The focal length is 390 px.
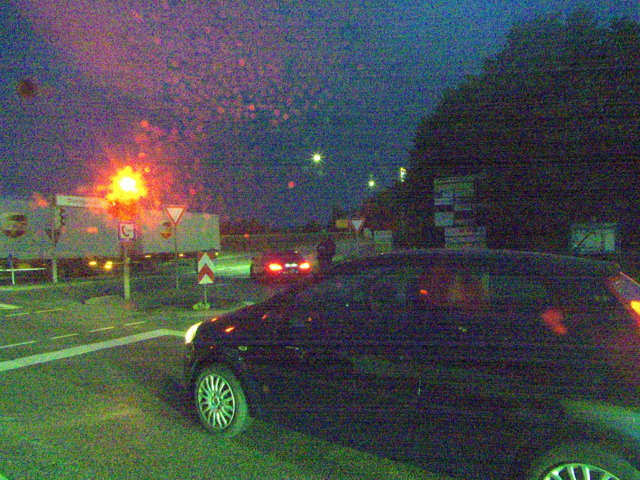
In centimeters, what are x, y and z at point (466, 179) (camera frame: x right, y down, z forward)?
(918, -364, 2455)

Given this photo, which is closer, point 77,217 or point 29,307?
point 29,307

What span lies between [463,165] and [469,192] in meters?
1.69

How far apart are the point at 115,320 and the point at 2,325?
6.64 feet

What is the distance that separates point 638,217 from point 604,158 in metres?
5.32

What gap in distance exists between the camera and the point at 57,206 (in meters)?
21.3

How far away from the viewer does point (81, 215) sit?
73.3 feet

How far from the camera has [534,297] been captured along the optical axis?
2.24m

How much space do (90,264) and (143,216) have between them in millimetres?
4518

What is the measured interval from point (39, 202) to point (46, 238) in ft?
5.86

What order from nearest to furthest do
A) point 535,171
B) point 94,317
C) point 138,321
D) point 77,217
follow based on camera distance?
point 138,321, point 94,317, point 535,171, point 77,217

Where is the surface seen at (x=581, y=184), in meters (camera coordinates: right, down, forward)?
(11.74, -2.39, 17.58)

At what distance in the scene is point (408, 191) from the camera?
85.0 feet

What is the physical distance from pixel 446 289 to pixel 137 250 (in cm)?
2727

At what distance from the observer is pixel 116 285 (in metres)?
16.8

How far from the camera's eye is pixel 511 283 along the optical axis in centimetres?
217

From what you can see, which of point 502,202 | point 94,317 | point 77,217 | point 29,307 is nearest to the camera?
point 94,317

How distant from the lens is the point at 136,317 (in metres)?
8.89

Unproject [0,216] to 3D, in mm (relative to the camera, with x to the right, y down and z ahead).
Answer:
(-15316, -1082, 19092)

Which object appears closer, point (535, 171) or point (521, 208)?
point (535, 171)

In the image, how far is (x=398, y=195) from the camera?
2654 centimetres

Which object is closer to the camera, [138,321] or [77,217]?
[138,321]

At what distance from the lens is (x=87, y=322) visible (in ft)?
27.2
